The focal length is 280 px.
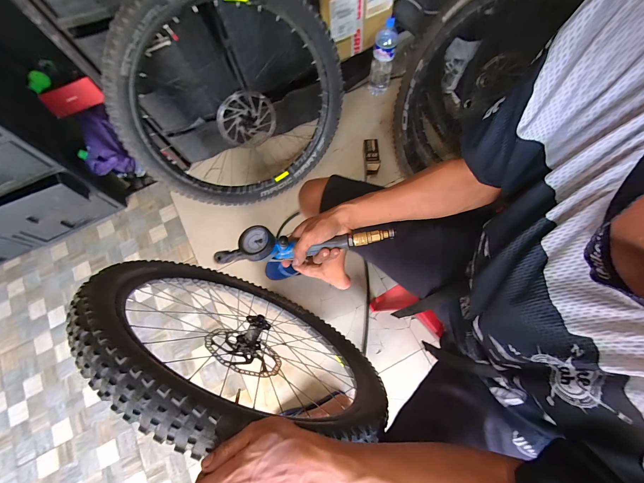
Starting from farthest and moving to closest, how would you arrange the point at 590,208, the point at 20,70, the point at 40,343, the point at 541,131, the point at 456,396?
the point at 40,343, the point at 20,70, the point at 456,396, the point at 541,131, the point at 590,208

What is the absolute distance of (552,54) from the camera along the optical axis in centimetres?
22.6

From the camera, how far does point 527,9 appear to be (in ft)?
2.438

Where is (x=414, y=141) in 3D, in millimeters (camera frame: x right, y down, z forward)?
(368, -398, 1113)

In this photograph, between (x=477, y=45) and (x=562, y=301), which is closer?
(x=562, y=301)

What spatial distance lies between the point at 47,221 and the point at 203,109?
0.705 metres

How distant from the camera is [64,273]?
43.67 inches

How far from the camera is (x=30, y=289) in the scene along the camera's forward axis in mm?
1101

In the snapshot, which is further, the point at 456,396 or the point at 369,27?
the point at 369,27

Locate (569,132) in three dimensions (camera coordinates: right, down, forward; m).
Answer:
(0.206, -0.090, 0.233)

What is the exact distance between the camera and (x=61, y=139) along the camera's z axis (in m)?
1.024

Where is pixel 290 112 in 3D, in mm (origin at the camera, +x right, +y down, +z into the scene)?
(-119, -489, 1067)

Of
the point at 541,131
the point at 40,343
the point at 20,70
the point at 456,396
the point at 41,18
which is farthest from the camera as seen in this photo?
the point at 40,343

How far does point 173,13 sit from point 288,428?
875mm

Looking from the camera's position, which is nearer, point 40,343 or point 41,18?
point 41,18

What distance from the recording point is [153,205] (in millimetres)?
1183

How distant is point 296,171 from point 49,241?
3.434ft

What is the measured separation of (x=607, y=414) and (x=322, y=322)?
0.778 metres

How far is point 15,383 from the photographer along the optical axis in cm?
99.7

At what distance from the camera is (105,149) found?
38.68 inches

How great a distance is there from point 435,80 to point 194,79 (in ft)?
2.832

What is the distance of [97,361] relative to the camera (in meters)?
0.366

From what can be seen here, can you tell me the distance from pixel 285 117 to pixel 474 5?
677 mm
